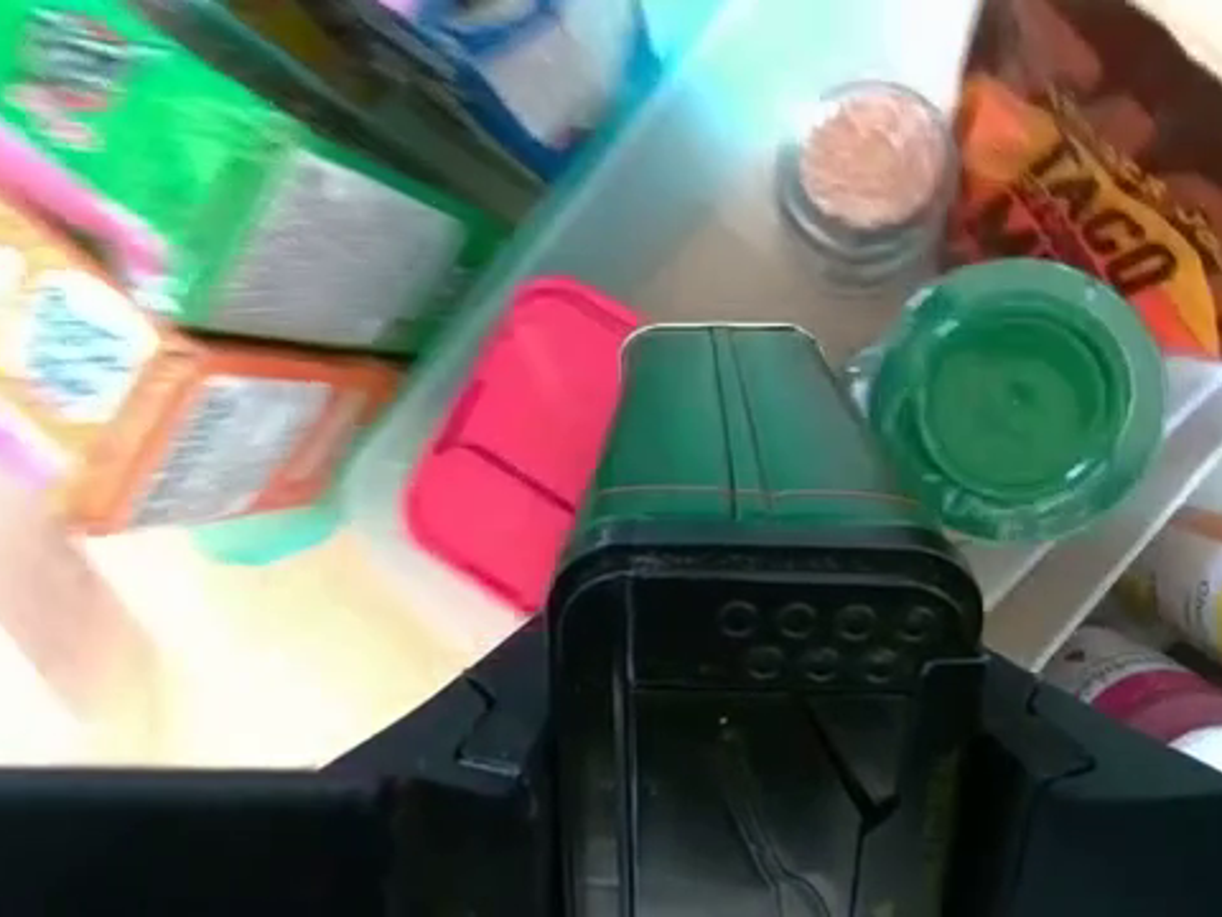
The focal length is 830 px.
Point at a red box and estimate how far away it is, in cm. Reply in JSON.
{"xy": [510, 436], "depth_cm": 17.0}
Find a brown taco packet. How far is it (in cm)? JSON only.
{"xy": [1146, 177], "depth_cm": 13.3}
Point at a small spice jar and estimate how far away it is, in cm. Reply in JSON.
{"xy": [866, 169], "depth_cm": 17.9}
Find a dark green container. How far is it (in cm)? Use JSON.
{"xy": [752, 472], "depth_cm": 7.9}
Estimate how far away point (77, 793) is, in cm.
3.5
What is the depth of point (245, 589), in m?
0.279
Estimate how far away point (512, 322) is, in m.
0.169
